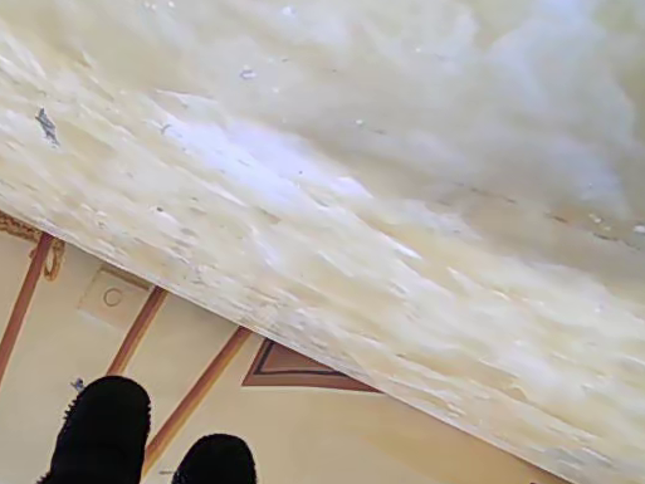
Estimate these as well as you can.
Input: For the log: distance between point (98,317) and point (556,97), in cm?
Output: 42.7 cm
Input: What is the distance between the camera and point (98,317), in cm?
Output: 50.2 cm
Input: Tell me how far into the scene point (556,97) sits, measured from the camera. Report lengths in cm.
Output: 13.7 cm
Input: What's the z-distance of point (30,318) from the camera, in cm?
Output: 49.9 cm
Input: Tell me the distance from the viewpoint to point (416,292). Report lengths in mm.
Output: 260 mm
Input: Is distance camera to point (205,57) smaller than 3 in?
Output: nope
